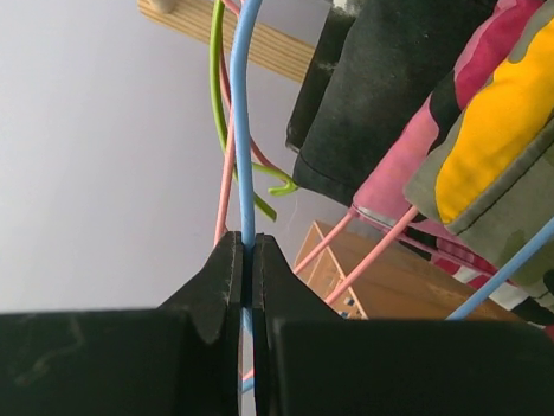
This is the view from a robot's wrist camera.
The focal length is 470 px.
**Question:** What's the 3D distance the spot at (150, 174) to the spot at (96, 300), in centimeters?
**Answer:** About 20.3cm

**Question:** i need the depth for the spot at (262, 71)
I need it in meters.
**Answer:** About 0.629m

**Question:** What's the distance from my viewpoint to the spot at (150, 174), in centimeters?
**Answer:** About 63.8cm

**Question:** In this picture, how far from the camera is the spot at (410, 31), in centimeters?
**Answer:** About 26.9cm

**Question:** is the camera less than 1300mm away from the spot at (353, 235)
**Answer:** Yes

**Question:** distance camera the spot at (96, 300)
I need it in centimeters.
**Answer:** About 66.9cm

